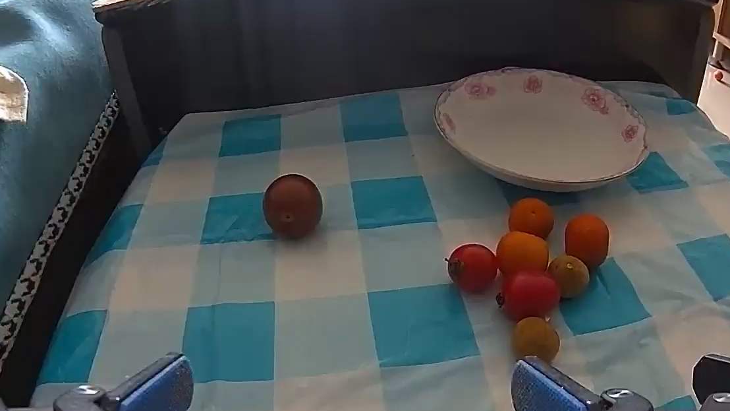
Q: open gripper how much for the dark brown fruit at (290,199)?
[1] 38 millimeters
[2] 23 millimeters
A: [1] 38 millimeters
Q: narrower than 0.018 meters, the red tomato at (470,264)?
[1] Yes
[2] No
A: [2] No
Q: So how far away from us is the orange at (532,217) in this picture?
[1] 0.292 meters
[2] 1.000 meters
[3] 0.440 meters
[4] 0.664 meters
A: [1] 0.292 meters
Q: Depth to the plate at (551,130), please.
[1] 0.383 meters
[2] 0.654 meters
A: [1] 0.383 meters
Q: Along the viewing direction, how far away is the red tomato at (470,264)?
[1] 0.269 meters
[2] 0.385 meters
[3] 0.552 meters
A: [1] 0.269 meters
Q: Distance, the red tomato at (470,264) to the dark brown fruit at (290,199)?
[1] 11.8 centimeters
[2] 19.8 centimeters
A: [1] 11.8 centimeters
